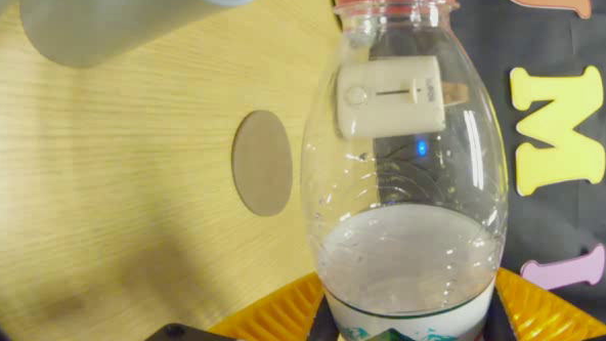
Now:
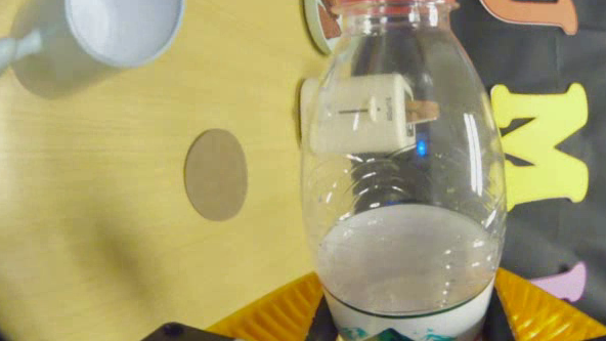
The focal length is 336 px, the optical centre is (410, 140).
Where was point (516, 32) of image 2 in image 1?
[533, 15]
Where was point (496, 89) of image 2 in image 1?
[515, 72]
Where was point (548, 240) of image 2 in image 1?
[568, 221]
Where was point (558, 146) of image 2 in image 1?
[576, 128]
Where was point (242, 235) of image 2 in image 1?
[291, 225]
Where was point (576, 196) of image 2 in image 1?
[594, 177]
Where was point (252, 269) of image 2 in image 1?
[302, 262]
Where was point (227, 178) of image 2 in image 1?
[275, 164]
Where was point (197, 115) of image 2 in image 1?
[242, 94]
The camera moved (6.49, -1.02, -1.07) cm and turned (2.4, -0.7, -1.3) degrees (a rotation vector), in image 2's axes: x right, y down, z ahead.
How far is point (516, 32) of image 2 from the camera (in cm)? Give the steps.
Same point in image 1: (533, 15)
Lens distortion: too large to triangulate
Depth by eye ≈ 82.6 cm
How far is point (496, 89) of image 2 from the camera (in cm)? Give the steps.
Same point in image 1: (515, 72)
Lens distortion: too large to triangulate
Depth by eye ≈ 81.6 cm
